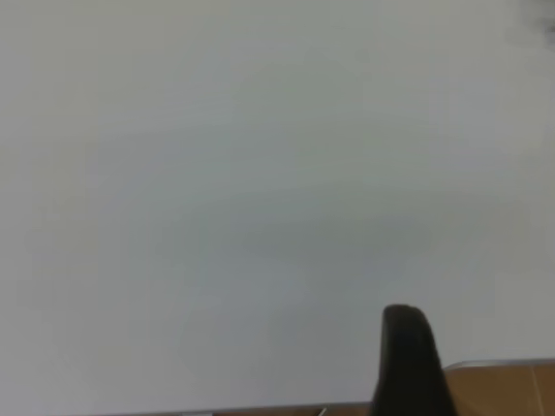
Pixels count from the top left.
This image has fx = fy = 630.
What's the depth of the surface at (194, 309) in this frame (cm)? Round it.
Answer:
46
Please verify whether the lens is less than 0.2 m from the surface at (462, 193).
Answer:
Nope
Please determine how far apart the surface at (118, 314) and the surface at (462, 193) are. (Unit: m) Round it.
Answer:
0.27
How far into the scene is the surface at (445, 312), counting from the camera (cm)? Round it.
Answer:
45
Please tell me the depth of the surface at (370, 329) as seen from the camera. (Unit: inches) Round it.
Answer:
4
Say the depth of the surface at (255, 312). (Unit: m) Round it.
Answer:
0.45
